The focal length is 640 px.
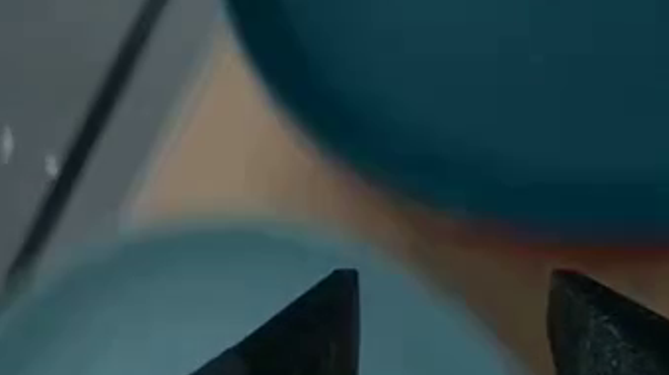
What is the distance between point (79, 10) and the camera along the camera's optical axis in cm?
125.6

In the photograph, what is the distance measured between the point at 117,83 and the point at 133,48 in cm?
6.9

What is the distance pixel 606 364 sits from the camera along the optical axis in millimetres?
78

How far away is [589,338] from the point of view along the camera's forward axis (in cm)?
8.4

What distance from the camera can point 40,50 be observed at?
127.8 centimetres

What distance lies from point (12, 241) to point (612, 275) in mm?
1216

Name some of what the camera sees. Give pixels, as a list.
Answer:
- dark teal plate [620, 10]
- light blue plate [168, 324]

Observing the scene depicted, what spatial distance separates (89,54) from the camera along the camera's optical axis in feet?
4.01

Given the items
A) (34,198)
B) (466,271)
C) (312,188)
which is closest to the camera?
(466,271)

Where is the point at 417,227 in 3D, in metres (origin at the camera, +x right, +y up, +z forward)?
(0.026, -0.012, 0.195)

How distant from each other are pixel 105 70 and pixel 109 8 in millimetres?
122

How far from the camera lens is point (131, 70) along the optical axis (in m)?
1.17

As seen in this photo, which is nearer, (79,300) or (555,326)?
(555,326)

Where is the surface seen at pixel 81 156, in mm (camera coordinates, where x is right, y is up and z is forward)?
(-437, 53, 1173)

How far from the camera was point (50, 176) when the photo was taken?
3.922 ft

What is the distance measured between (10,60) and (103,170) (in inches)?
13.73

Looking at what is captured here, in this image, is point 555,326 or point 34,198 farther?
point 34,198

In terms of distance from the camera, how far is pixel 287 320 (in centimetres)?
8.5
